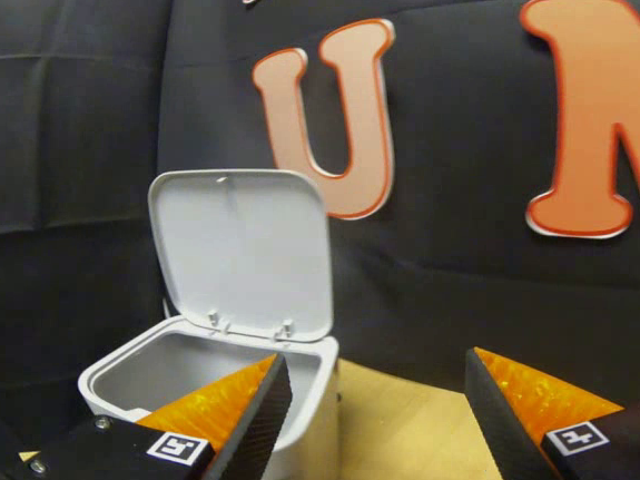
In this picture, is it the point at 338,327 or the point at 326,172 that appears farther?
the point at 338,327

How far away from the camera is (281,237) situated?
339 millimetres

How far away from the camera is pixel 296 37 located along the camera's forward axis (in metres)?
0.506

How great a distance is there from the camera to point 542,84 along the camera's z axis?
30.4 centimetres

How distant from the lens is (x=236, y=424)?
9.9 cm

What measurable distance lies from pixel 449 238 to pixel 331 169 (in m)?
0.219

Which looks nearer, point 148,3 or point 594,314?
point 594,314

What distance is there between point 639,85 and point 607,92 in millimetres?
43

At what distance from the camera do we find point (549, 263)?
37.5 centimetres

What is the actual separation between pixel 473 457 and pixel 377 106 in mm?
607

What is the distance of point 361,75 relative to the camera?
0.432m

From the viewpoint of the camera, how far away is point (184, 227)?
1.172 ft

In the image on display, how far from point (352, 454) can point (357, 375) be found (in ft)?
0.759

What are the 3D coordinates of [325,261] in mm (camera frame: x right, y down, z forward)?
(5, 23, 338)

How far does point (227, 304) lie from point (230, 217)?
11.6cm

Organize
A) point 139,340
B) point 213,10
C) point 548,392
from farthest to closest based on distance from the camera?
point 213,10 > point 139,340 > point 548,392

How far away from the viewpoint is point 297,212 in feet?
1.066

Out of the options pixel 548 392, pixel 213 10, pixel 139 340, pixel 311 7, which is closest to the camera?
pixel 548 392

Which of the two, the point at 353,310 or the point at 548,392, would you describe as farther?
the point at 353,310

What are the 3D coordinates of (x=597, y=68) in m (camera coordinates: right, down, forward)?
(0.295, -0.203, 0.250)

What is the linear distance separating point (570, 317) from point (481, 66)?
0.391 metres

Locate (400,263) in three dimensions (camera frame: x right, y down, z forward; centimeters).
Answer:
(12.0, 4.1, 52.5)

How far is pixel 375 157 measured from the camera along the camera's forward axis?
0.474 metres
